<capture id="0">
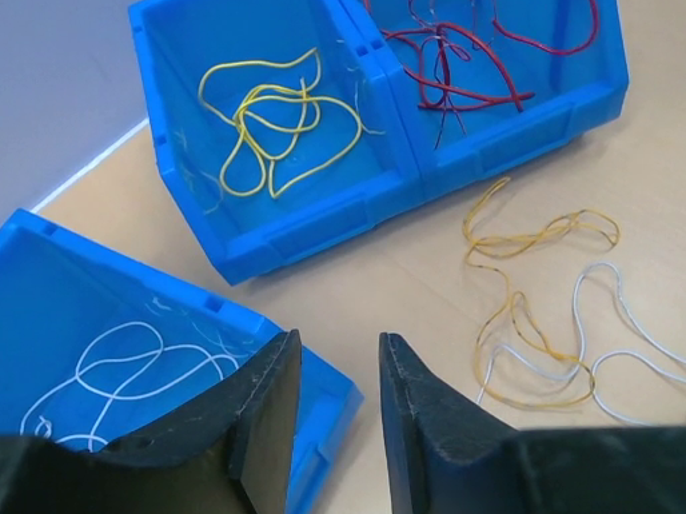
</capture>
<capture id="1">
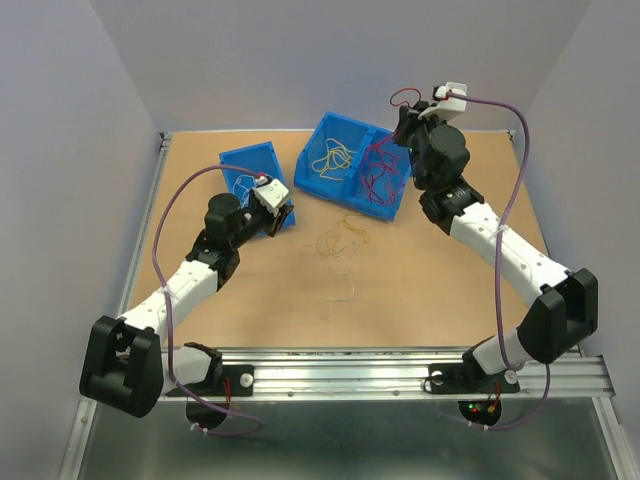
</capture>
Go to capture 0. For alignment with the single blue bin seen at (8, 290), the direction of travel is left.
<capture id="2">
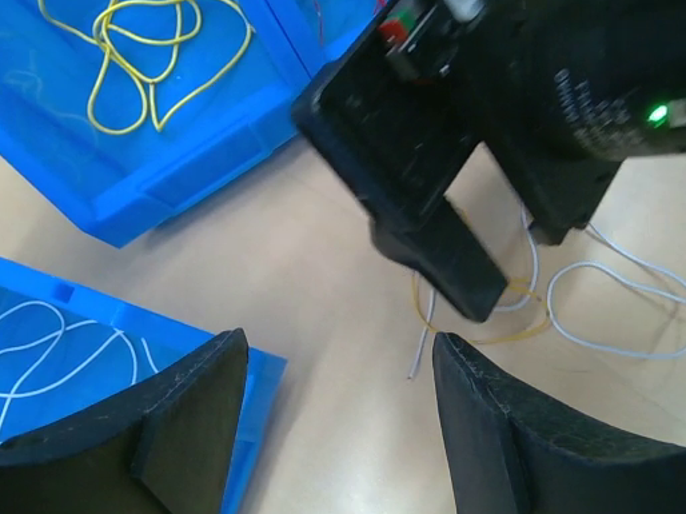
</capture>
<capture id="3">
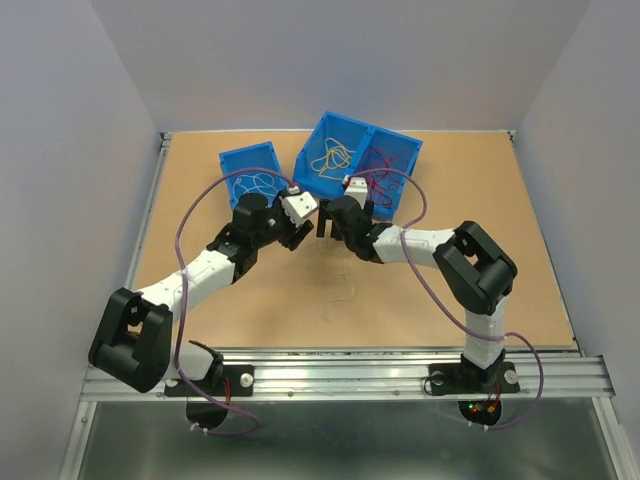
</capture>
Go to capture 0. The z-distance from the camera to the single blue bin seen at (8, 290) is 13 in.
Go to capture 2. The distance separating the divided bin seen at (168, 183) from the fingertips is 7 in.
